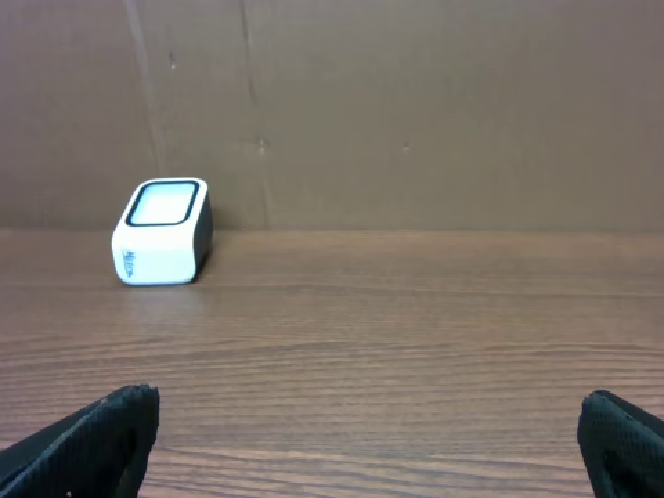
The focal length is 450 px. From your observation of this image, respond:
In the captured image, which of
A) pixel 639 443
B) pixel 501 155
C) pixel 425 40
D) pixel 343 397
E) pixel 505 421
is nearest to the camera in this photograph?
pixel 639 443

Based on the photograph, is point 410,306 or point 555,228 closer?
point 410,306

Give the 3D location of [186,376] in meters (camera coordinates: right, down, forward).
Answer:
(-0.119, 0.106, 0.380)

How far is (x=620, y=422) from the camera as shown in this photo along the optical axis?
0.249 ft

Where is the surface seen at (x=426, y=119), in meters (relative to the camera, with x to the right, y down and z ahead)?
(0.121, -0.163, 0.558)

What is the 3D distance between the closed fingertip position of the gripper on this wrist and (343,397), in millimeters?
265

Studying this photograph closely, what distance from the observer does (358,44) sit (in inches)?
20.95

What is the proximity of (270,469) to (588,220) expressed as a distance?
0.521 metres

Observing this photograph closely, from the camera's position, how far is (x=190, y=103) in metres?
0.593

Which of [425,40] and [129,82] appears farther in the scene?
[129,82]

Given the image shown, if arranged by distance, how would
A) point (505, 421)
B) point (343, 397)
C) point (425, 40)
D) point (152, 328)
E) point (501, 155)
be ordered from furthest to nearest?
point (501, 155), point (425, 40), point (152, 328), point (343, 397), point (505, 421)

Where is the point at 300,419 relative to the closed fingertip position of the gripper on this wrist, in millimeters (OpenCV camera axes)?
(-29, 90, 236)

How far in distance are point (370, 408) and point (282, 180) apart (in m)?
0.370

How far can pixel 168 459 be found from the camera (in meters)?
0.308

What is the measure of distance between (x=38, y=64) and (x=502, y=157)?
2.002ft

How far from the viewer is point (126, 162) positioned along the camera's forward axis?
64.5 centimetres

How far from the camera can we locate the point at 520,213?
23.43 inches

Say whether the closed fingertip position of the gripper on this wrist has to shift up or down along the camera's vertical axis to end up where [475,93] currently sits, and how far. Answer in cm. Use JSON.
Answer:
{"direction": "up", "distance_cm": 22.6}

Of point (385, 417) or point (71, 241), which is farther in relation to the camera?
point (71, 241)

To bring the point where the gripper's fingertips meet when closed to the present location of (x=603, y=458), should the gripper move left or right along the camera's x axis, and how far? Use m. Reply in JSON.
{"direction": "right", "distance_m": 0.045}

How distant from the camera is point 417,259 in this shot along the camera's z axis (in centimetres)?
54.7

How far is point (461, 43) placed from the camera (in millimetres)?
514

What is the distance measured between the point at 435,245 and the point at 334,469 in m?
0.348

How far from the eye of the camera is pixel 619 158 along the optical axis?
54.4 centimetres

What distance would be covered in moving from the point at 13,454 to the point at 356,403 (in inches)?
11.55

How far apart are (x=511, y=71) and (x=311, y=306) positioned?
36.3 cm

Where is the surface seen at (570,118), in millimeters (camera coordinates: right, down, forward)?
(297, -162, 532)
